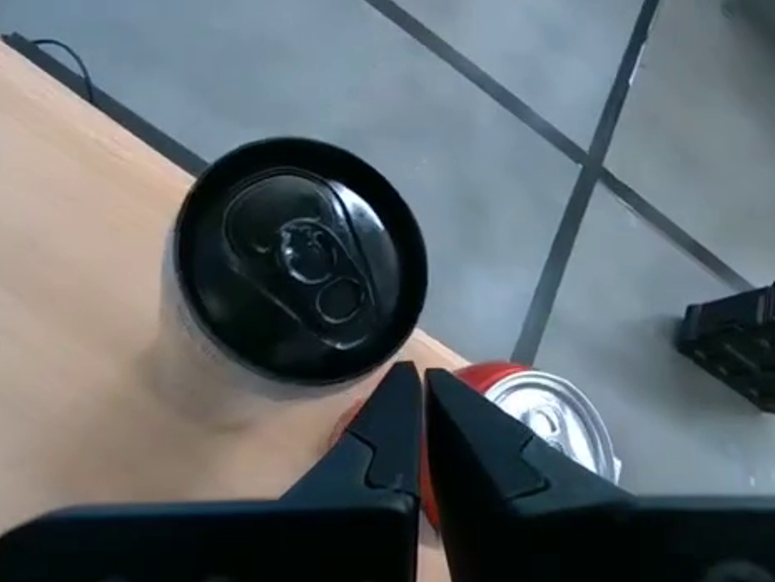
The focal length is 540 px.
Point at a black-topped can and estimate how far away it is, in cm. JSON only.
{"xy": [296, 270], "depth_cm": 11.0}
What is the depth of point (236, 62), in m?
1.434
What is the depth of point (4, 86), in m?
0.243
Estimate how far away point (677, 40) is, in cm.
237.7
